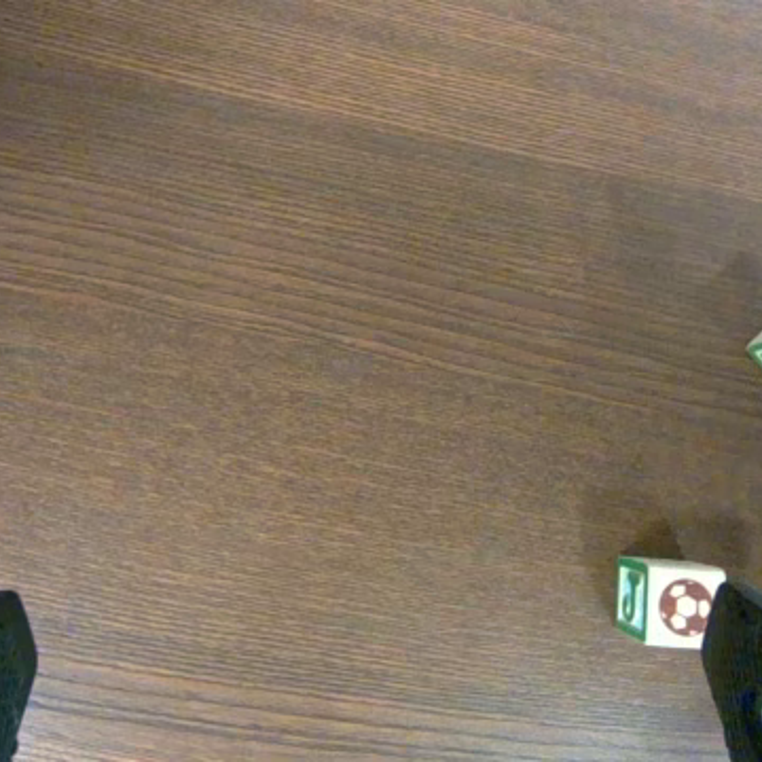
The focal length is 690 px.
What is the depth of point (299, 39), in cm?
31.6
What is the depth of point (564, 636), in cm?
28.4
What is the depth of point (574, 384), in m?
0.300
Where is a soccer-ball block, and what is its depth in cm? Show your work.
Position in the image: (665, 589)
Opposite edges: (665, 646), (672, 562)
Span in pixels = sqrt((672 - 665)**2 + (646 - 562)**2) = 84 px
Physical span ~ 3.1 cm
Depth = focal length * physical span / span in pixels = 690 * 3.1 / 84 = 25.5 cm
